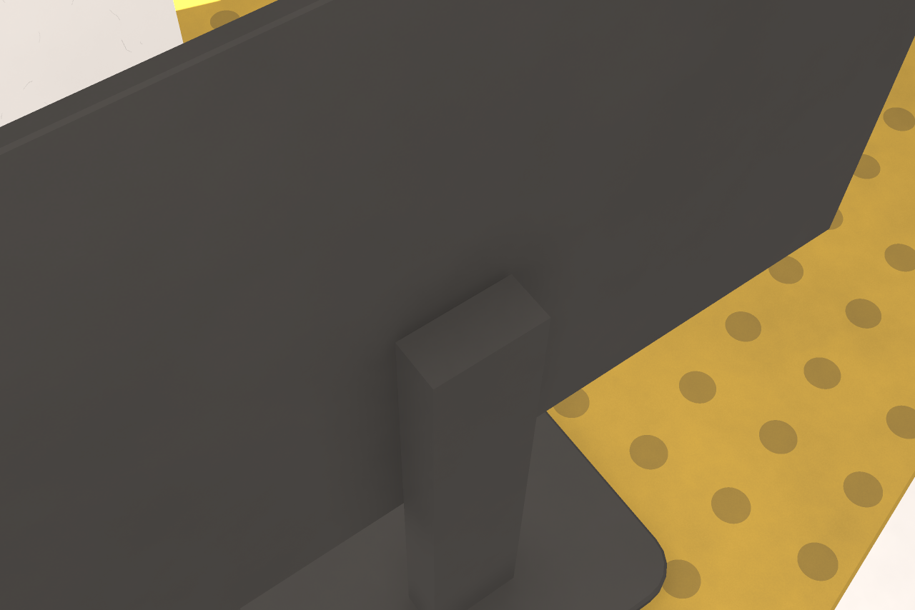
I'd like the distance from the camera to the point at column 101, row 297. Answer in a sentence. In camera coordinates, the point at column 101, row 297 has a depth of 33.6 centimetres.
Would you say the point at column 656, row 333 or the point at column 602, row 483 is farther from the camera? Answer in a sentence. Of the point at column 656, row 333 and the point at column 602, row 483, the more distant from the viewpoint is the point at column 602, row 483.
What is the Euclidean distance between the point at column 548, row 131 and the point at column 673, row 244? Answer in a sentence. A string stretched from the point at column 548, row 131 to the point at column 673, row 244 would measure 15.7 centimetres.
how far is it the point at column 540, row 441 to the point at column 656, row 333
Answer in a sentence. The distance from the point at column 540, row 441 to the point at column 656, row 333 is 14.0 centimetres.
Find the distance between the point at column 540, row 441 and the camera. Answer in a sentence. Looking through the camera, the point at column 540, row 441 is about 73.6 centimetres away.
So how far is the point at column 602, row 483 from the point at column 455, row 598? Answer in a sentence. Measured point to point, the point at column 602, row 483 and the point at column 455, row 598 are 12.5 centimetres apart.
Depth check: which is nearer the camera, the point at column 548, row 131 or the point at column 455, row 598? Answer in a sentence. Of the two, the point at column 548, row 131 and the point at column 455, row 598, the one nearest the camera is the point at column 548, row 131.
